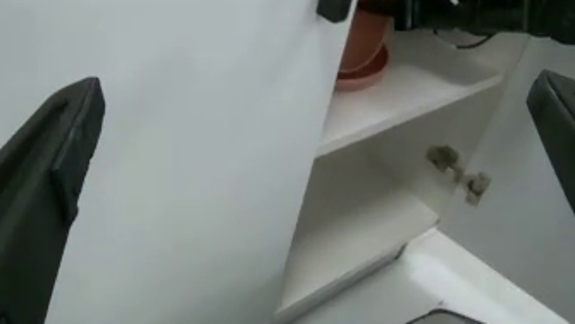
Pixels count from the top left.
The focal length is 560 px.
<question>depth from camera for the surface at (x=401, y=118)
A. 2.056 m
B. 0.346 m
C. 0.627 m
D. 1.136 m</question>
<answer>C</answer>
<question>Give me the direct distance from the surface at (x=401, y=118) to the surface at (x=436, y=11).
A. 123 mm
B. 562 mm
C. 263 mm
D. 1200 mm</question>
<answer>A</answer>
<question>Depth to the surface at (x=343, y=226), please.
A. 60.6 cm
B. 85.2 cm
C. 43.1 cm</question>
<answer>B</answer>
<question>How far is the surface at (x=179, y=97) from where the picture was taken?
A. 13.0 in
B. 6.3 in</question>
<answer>A</answer>
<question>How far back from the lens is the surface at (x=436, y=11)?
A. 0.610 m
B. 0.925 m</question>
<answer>A</answer>
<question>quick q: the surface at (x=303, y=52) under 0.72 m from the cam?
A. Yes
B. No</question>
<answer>A</answer>
